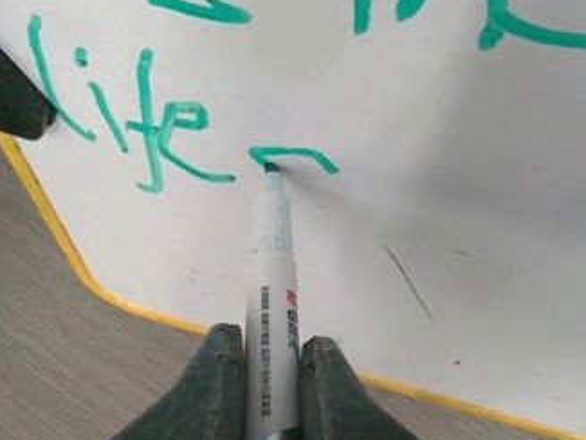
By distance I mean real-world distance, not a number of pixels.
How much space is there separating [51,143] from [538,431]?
7.04 inches

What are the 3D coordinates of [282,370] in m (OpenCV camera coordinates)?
(-0.002, 0.025, 0.127)

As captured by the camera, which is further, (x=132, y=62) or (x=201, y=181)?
(x=201, y=181)

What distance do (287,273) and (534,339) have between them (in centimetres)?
9.2

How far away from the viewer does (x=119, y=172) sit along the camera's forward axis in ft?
0.710

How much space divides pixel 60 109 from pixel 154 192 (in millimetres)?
34

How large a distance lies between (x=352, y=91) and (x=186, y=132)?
49 mm

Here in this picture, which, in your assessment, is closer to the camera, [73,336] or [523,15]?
[523,15]

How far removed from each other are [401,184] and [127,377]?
18.3 centimetres

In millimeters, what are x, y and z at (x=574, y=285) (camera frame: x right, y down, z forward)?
(67, 16, 185)

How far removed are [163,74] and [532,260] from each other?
0.095 metres

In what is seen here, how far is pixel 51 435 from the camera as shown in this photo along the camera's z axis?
1.083 ft

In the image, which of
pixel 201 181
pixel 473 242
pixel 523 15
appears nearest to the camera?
pixel 523 15

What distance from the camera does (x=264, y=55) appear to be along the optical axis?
16.0cm

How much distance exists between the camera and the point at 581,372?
0.704 feet

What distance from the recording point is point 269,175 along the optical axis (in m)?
0.179

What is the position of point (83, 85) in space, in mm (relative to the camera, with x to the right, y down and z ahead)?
(-50, -32, 190)

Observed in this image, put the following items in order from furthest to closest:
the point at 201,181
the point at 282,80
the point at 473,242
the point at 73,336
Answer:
1. the point at 73,336
2. the point at 201,181
3. the point at 473,242
4. the point at 282,80

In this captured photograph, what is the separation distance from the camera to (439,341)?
23.0 cm

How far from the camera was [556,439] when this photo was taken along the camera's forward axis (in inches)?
9.99

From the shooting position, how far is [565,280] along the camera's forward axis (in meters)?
0.184

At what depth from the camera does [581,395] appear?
0.226 m

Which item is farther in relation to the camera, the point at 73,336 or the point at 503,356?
the point at 73,336
